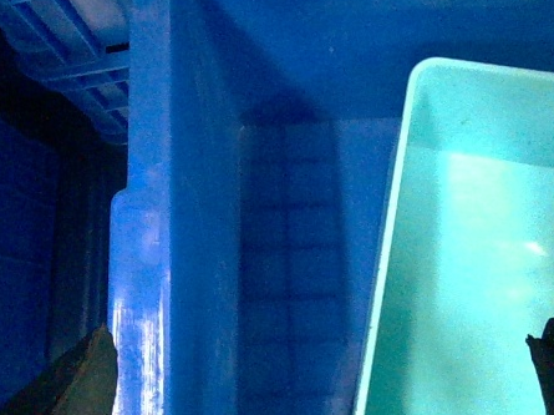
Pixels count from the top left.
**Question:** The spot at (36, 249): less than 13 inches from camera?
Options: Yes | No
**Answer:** No

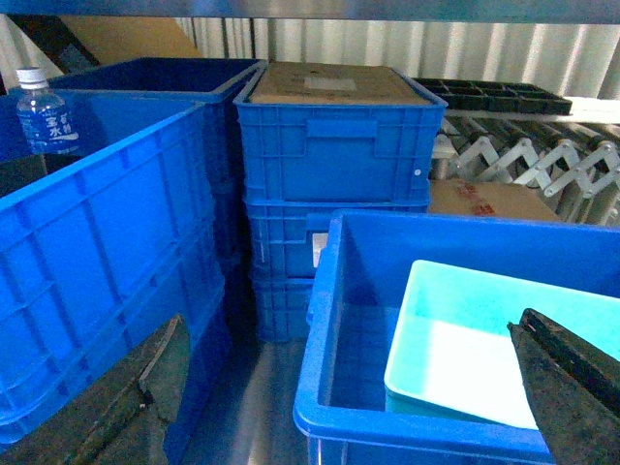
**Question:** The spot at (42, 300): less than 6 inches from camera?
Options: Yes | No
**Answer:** No

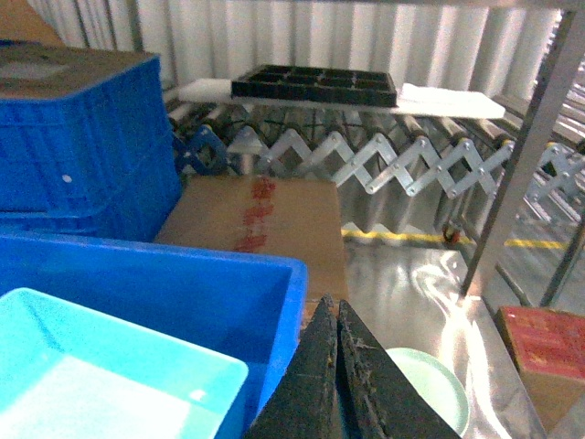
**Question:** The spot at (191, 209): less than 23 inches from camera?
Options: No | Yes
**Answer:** No

